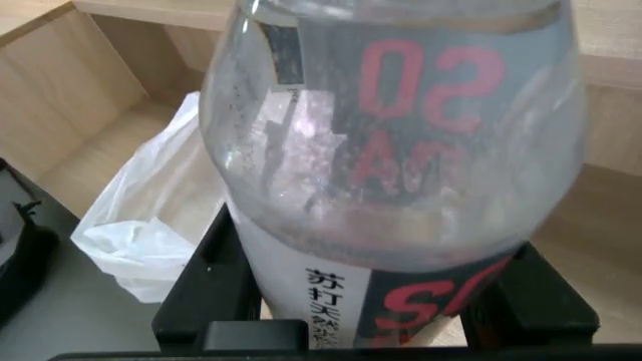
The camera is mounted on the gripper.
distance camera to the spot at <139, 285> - 18.3in
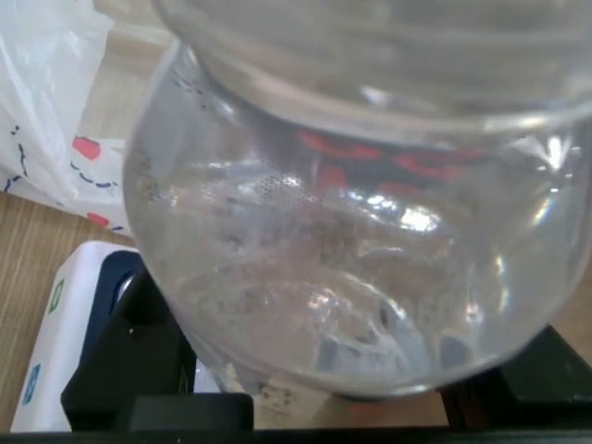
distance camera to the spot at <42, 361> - 7.4in
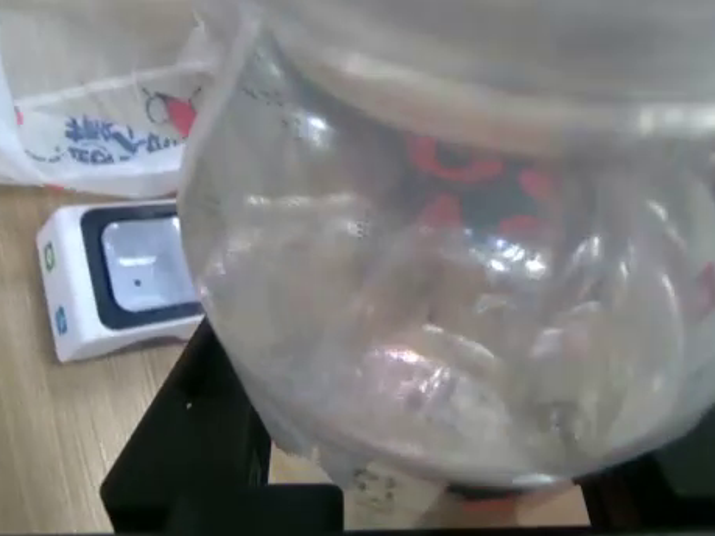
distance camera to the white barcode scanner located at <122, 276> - 13.4in
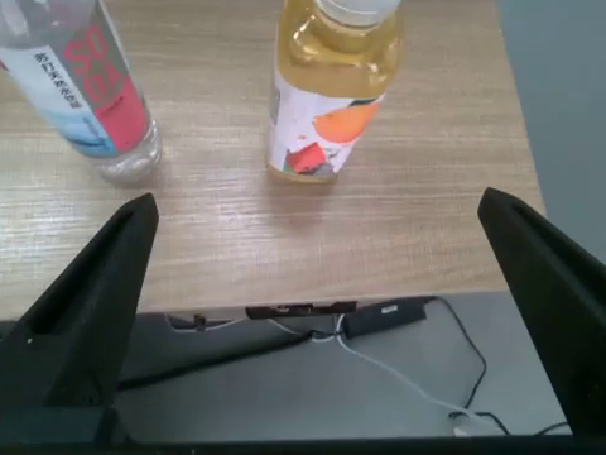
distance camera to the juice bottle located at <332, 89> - 8.0in
